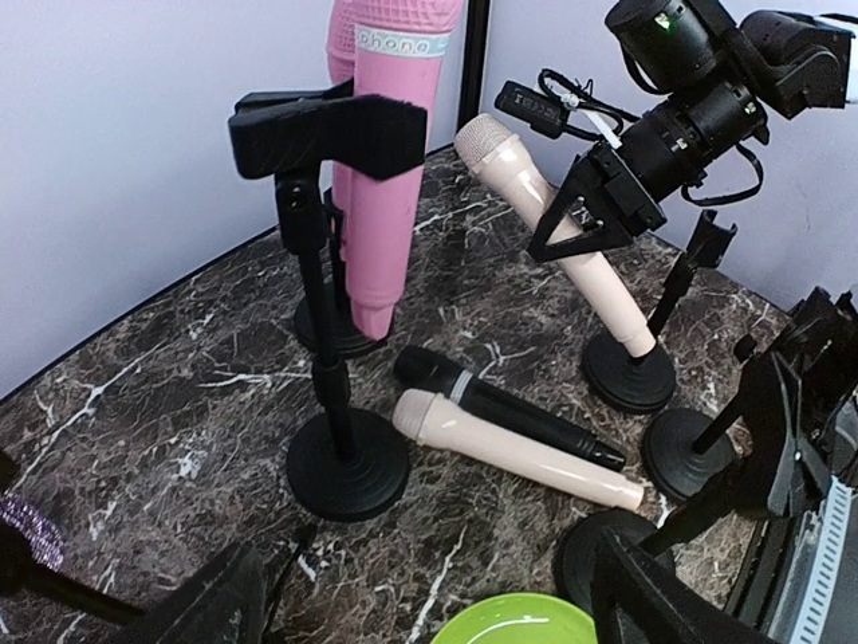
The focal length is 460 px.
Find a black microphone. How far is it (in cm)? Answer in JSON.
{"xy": [421, 368], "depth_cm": 42.5}
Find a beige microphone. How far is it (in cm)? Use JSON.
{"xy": [426, 416], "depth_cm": 37.9}
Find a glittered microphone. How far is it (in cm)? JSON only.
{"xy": [400, 34], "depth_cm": 14.0}
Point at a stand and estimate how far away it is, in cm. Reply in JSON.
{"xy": [638, 385], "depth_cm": 44.0}
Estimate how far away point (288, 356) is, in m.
0.478
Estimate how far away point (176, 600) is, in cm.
6.4
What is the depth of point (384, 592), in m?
0.316
